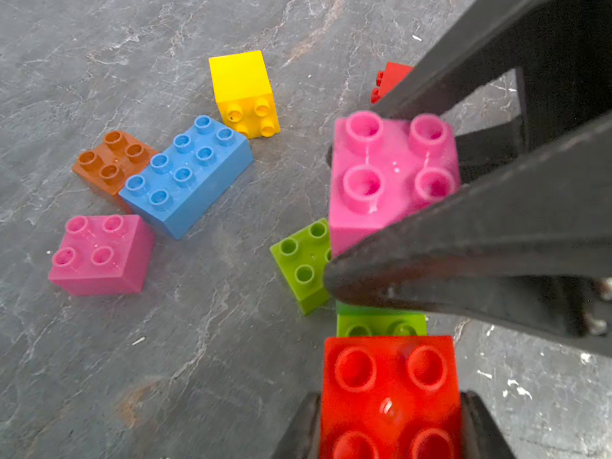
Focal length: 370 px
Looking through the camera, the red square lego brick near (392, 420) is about 3.3 inches away.
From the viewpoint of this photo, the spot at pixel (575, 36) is 3.0 inches away.
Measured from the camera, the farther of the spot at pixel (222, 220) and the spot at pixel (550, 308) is the spot at pixel (222, 220).
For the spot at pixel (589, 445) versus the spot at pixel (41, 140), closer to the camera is the spot at pixel (589, 445).
